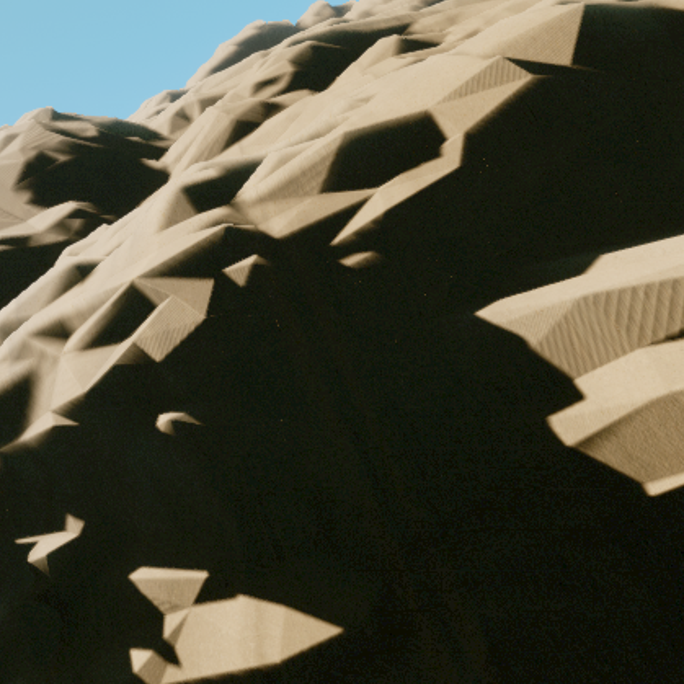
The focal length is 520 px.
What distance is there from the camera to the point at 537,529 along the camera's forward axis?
4.04 m

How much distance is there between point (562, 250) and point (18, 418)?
5.73 metres

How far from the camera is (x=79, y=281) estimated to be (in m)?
6.09

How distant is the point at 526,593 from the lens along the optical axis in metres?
4.06

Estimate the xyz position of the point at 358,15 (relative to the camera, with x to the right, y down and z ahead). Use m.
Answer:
(2.39, -49.50, 74.35)

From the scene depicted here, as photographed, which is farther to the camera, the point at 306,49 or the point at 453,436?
the point at 306,49

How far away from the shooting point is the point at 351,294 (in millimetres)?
4794

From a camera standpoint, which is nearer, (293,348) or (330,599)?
(330,599)

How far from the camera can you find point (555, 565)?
157 inches

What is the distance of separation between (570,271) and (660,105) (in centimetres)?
197

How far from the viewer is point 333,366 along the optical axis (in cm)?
479

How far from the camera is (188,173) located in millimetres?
6261

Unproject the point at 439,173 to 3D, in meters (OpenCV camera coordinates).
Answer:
(0.88, -1.56, 4.70)

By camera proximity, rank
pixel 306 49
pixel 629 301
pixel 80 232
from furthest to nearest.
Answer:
pixel 306 49
pixel 80 232
pixel 629 301

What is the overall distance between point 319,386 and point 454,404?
1.19 m

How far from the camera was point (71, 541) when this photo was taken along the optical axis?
506 centimetres

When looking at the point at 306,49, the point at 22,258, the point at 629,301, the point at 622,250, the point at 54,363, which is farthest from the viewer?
the point at 306,49

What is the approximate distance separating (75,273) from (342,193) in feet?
11.4

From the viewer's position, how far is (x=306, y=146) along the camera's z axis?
5.67 m

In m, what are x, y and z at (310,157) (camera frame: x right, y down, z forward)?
(-0.33, -1.94, 5.25)

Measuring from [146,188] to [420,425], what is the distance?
33.2 feet

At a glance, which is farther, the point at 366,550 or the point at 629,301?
the point at 366,550

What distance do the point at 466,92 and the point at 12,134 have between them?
45.2 ft
